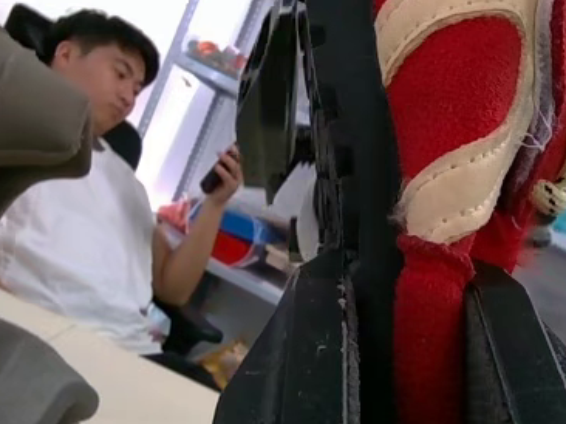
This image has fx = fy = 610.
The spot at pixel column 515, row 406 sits 5.8 centimetres from the camera.
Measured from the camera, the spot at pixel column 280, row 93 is 15.0 centimetres away.
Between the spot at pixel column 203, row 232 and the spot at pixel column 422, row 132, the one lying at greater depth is the spot at pixel column 203, row 232.
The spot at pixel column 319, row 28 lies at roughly 11.1 centimetres from the camera.
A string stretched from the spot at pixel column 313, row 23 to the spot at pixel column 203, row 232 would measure 117.0 centimetres.
